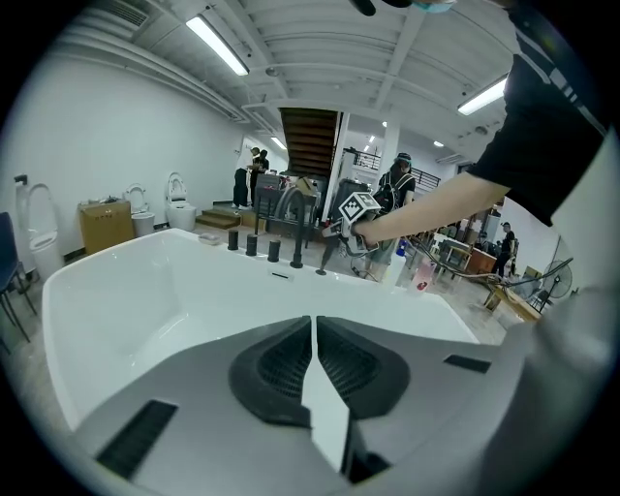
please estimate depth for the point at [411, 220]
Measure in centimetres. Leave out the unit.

28

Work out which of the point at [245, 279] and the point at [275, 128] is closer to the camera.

point at [245, 279]

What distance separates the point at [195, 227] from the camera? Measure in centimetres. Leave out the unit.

233

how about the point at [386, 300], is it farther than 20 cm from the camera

Yes

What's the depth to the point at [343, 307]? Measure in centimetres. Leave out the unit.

53

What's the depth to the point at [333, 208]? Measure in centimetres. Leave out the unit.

286

